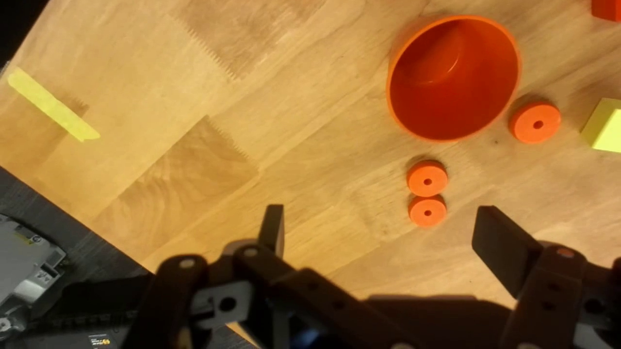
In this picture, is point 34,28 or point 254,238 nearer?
point 34,28

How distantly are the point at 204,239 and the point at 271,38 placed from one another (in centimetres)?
25.3

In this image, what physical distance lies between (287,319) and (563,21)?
0.981ft

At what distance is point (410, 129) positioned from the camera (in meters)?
0.24

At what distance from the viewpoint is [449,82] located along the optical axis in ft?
0.93

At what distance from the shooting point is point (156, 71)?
0.32 meters

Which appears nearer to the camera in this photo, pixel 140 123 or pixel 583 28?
pixel 583 28

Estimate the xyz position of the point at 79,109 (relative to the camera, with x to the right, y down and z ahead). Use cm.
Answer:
(-22.9, -6.6, 35.0)

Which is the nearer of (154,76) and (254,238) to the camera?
(154,76)

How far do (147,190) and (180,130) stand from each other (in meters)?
0.09

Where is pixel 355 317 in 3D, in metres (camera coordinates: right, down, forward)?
(0.010, 0.031, 0.079)

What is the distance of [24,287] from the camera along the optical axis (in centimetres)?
154.9

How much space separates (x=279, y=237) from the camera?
0.13 m

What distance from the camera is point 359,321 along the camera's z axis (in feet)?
0.25

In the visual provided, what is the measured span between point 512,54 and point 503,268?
13.4 centimetres

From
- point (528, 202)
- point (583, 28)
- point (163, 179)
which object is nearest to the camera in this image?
point (583, 28)

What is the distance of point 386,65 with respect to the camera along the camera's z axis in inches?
11.65

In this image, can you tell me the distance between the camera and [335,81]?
0.31 m

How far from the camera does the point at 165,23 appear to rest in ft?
0.97

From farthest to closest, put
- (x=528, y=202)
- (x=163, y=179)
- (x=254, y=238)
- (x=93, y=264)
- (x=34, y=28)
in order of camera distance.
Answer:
1. (x=93, y=264)
2. (x=254, y=238)
3. (x=163, y=179)
4. (x=528, y=202)
5. (x=34, y=28)

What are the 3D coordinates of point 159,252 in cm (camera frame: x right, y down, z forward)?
(-19.3, 9.7, 45.2)

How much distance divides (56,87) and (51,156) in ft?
0.28

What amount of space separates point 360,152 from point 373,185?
0.04 metres
